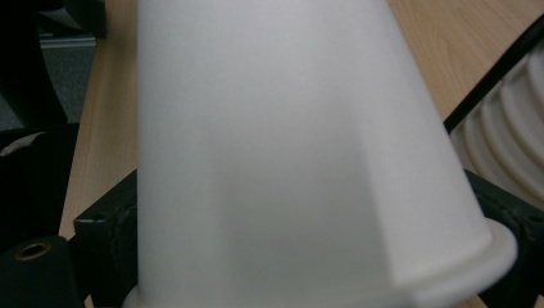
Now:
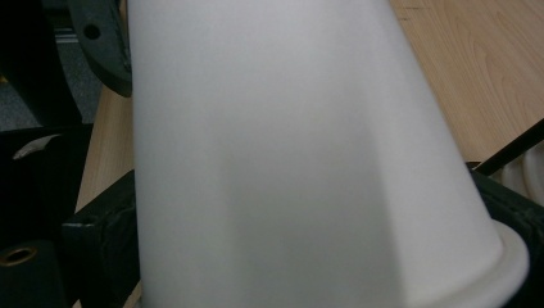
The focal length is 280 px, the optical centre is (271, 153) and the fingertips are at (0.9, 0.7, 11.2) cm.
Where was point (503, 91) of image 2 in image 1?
[463, 78]
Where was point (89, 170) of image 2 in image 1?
[76, 168]
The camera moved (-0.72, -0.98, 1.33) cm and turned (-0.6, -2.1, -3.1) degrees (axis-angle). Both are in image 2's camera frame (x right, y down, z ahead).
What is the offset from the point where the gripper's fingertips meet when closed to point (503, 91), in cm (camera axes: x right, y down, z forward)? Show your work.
Same point in image 1: (463, 78)
Lens distortion: small
Corrected for the turn = (463, 78) rotated by (0.6, 2.1, 3.1) degrees = (483, 84)
Parallax in x = 483 − 503 = -20 px
Pixels from centre = 483 − 271 = 212 px
Depth = (focal length × move right − pixels from centre × move ahead) / parallax = (280 × (-0.72) − 212 × 1.33) / (-20) = (-201.6 − 281.96) / (-20) = -483.56 / (-20) = 24.2 cm
Right of the camera ≈ 20.3 cm
Down from the camera ≈ -5.4 cm
From the fingertips = (right, down, depth) − fingertips = (20.3, -5.4, 24.2) − (0.9, 0.7, 11.2) = (19.4, -6.1, 13.0) cm
Between the fingers? no
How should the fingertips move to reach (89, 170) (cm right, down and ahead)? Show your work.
Same point in image 1: (76, 168)
Lens distortion: small
Corrected for the turn = (76, 168) rotated by (0.6, 2.1, 3.1) degrees = (90, 155)
Parallax in y = 155 − 170 = -15 px
Pixels from centre = 155 − 153 = 2 px
Depth = (focal length × move down − pixels from centre × move ahead) / parallax = (280 × (-0.98) − 2 × 1.33) / (-15) = (-274.4 − 2.66) / (-15) = -277.06 / (-15) = 18.5 cm
Right of the camera ≈ -12.2 cm
Down from the camera ≈ 1.1 cm
From the fingertips = (right, down, depth) − fingertips = (-12.2, 1.1, 18.5) − (0.9, 0.7, 11.2) = (-13.1, 0.4, 7.3) cm
Between the fingers? no
